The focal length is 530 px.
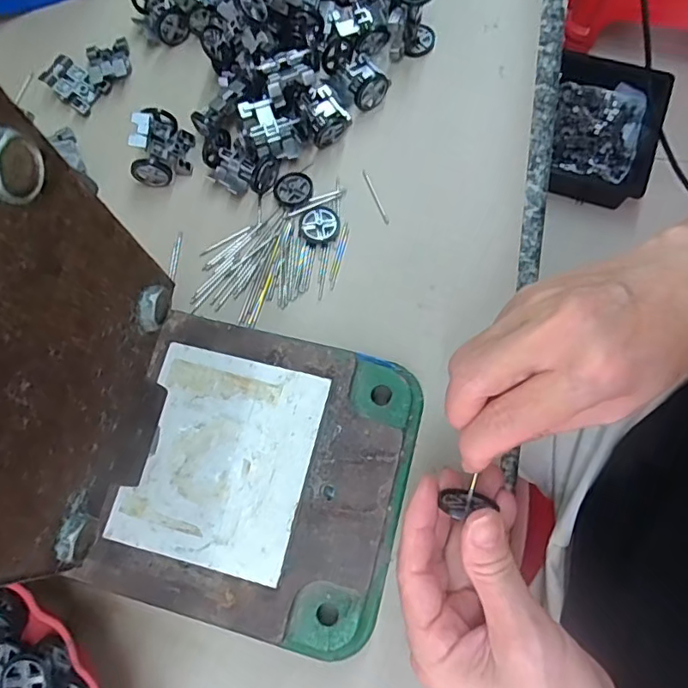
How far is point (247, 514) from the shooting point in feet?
0.870

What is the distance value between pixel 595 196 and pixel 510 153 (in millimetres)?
832

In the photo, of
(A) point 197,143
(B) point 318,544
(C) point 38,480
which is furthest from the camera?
(A) point 197,143

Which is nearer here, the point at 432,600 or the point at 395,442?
the point at 432,600

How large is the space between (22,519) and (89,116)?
396 millimetres

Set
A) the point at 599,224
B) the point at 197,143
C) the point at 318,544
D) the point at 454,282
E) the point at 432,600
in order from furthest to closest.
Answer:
1. the point at 599,224
2. the point at 197,143
3. the point at 454,282
4. the point at 318,544
5. the point at 432,600

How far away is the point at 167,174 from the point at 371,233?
151 millimetres

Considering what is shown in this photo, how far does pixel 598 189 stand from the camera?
1085 mm

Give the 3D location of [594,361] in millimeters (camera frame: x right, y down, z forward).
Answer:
(91, 6, 195)

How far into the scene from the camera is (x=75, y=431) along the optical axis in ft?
0.368

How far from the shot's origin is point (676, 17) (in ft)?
3.581

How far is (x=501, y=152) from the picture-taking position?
380 mm

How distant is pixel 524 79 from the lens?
395mm

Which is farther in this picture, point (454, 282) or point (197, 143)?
point (197, 143)

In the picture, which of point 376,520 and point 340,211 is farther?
point 340,211

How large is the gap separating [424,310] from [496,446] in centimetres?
14.4

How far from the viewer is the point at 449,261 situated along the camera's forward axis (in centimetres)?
35.5

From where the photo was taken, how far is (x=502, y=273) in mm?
352

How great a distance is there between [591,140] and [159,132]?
1013mm

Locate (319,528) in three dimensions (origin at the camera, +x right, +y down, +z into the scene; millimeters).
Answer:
(-13, 96, 273)

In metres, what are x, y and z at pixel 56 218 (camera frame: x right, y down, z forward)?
(-0.051, -0.022, 0.094)

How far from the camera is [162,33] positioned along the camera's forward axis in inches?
16.29

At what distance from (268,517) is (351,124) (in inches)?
11.09
